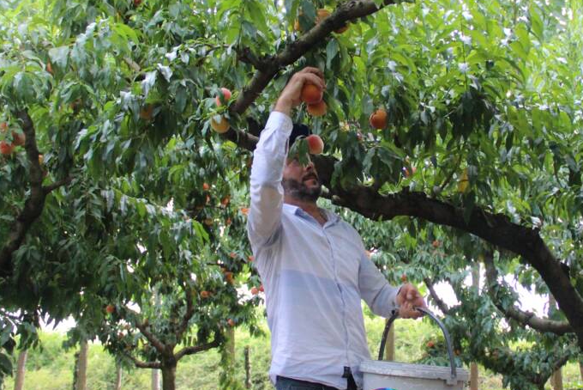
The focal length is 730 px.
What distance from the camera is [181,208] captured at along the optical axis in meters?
5.76

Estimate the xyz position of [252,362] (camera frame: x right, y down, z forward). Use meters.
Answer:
(-0.96, 4.17, 18.50)

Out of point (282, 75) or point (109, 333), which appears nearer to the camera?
point (282, 75)

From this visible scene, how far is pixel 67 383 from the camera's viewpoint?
1816cm

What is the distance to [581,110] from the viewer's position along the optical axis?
499 cm

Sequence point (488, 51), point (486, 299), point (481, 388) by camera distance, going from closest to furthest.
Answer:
1. point (488, 51)
2. point (486, 299)
3. point (481, 388)

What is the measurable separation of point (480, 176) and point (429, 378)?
2039 millimetres

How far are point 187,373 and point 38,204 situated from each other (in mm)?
14885

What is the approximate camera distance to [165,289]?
25.0 feet

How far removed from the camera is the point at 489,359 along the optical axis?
9868 mm

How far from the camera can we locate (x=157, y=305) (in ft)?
34.6

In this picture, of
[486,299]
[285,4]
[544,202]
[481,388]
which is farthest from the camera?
[481,388]

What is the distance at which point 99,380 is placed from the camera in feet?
63.0

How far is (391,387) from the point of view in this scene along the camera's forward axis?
7.02 ft

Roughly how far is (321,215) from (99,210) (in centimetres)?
259

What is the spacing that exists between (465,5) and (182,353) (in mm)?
7368

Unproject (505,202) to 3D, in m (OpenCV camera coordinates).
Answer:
(1.48, 0.05, 4.96)

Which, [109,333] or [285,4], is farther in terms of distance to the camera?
[109,333]

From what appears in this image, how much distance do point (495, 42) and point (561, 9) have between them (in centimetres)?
234

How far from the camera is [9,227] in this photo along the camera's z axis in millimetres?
5058

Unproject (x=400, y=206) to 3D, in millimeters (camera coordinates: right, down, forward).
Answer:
(626, 66, 4143)

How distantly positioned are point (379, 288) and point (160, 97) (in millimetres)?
1256

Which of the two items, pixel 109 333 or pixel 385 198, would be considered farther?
pixel 109 333
